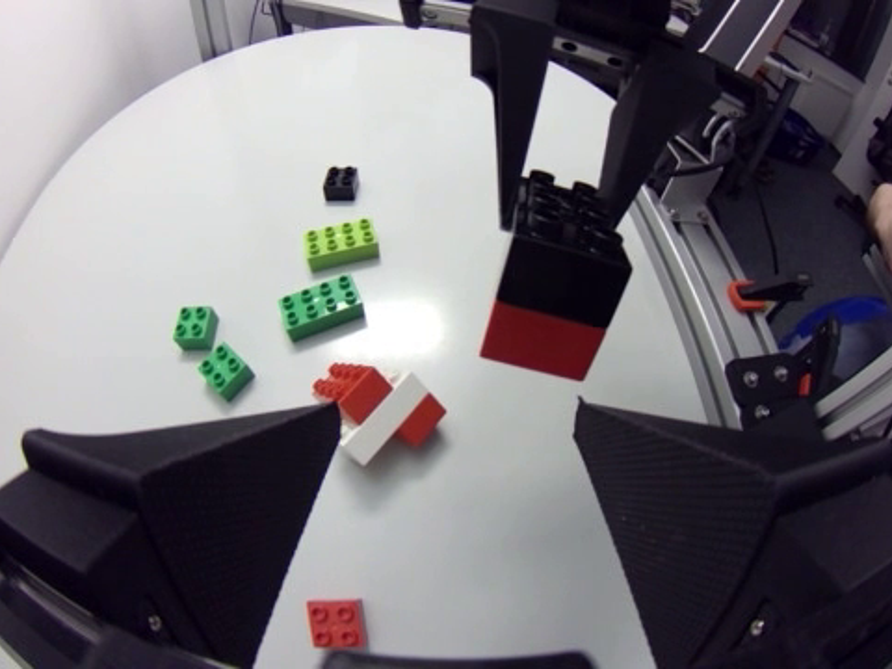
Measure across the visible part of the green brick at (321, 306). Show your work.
Actual span ≈ 6.3 cm
Opposite edges: (282, 321), (357, 293)
Span in the image = √((357 - 282)² + (321 - 293)²) = 80 px
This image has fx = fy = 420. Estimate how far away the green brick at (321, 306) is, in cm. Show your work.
Distance = focal length · actual span / span in the image = 420 · 6.3 / 80 = 33.1 cm
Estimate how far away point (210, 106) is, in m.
0.532
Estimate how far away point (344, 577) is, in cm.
22.1
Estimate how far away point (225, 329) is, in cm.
31.7
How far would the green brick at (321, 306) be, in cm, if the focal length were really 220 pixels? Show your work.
Distance = focal length · actual span / span in the image = 220 · 6.3 / 80 = 17.3 cm
